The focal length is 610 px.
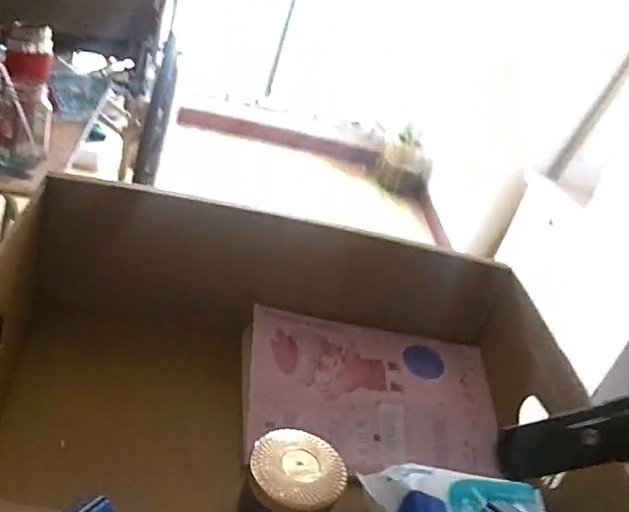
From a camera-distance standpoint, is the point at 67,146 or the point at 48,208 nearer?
the point at 48,208

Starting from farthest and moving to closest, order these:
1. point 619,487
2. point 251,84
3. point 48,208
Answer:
1. point 251,84
2. point 48,208
3. point 619,487

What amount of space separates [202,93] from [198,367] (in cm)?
180.5

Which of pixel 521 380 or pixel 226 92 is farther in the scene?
pixel 226 92

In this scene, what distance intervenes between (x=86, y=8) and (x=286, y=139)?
1.005 meters

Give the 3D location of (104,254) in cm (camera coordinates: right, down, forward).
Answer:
(-14.5, -0.5, 42.3)

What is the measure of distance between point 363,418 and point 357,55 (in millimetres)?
1843

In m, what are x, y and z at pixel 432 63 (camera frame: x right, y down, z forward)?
(0.401, -0.674, 2.074)

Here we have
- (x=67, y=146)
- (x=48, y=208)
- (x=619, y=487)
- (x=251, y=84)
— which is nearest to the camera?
(x=619, y=487)

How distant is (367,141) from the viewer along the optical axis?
2158mm

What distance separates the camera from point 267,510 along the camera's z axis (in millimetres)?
298

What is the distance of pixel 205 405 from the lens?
14.75 inches

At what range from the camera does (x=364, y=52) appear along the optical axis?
2049 mm

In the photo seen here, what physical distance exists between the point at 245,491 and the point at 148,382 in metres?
0.107

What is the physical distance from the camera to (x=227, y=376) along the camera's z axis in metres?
0.404

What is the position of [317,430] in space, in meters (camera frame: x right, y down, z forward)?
(0.002, 0.108, 0.377)

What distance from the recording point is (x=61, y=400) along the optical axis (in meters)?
0.344

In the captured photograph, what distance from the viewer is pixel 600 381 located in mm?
798

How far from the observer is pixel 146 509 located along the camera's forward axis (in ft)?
0.961

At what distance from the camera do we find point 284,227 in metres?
0.441

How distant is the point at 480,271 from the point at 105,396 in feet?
0.947

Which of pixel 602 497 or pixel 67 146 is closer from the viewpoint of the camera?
pixel 602 497

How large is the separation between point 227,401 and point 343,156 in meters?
1.851
